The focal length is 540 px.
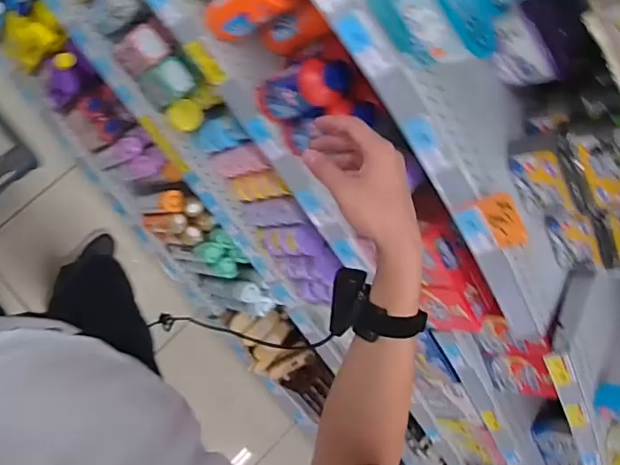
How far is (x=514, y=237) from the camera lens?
2.363ft

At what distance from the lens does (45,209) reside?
1.331m

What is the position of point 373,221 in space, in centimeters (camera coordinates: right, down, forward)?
(6.1, -0.9, 51.9)

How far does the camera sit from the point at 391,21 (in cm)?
56.9

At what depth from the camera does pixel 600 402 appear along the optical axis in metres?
0.900

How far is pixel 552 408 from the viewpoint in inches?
47.49

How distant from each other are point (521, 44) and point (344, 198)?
1.234 feet

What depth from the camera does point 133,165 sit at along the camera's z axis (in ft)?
3.945

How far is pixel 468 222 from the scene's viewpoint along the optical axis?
28.68 inches

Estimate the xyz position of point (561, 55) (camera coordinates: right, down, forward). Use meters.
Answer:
(0.374, -0.223, 0.688)

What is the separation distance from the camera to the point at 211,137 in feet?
3.568

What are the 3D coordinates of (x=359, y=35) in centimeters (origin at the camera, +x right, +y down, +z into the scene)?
(6.5, -22.6, 61.0)

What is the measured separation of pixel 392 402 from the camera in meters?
0.511
